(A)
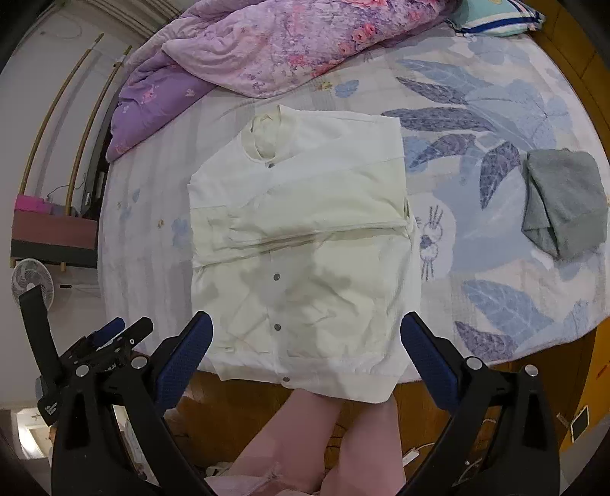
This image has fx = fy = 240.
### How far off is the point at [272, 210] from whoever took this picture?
around 49.9 cm

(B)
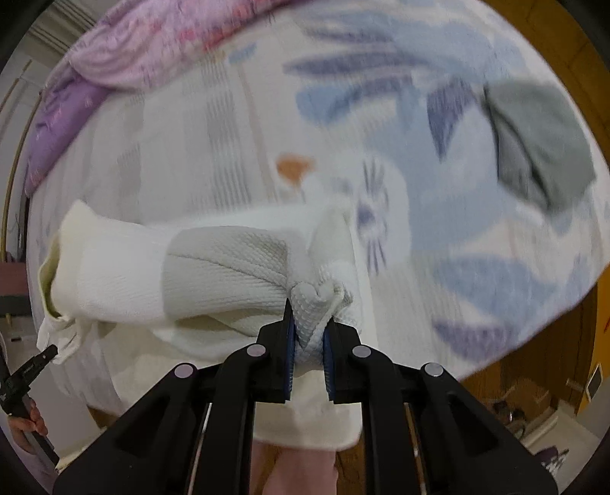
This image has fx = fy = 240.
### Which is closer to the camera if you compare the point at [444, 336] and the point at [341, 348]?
the point at [341, 348]

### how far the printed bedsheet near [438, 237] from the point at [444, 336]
around 13.1 cm

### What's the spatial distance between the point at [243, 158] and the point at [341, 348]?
around 28.3 cm

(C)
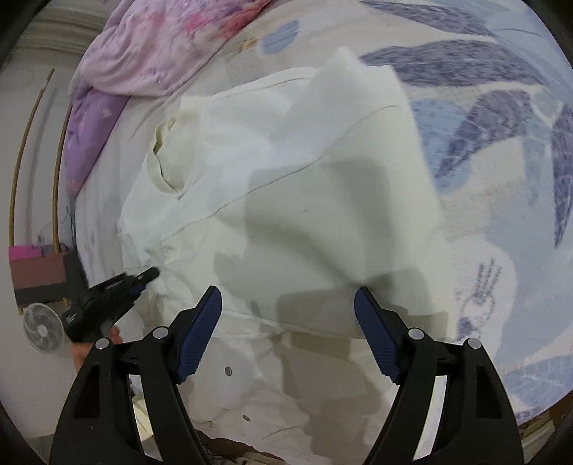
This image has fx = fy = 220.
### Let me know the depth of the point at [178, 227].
around 30.6 cm

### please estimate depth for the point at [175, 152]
around 30.2 cm

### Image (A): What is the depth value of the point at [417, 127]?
around 41.3 cm

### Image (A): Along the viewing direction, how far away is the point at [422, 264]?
around 39.9 cm

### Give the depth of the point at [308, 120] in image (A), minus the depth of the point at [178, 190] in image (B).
17.9 cm

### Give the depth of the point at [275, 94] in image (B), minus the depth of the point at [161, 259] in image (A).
-34.2 cm

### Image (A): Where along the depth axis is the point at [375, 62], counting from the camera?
around 45.6 cm

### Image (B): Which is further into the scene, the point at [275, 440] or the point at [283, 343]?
the point at [275, 440]

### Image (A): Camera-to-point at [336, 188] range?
around 45.0 cm

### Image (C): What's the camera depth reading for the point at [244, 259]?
around 24.3 cm

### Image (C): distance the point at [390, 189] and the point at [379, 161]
around 2.5 cm

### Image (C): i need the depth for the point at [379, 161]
around 16.7 cm

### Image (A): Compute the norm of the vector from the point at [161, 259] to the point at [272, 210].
around 42.2 cm

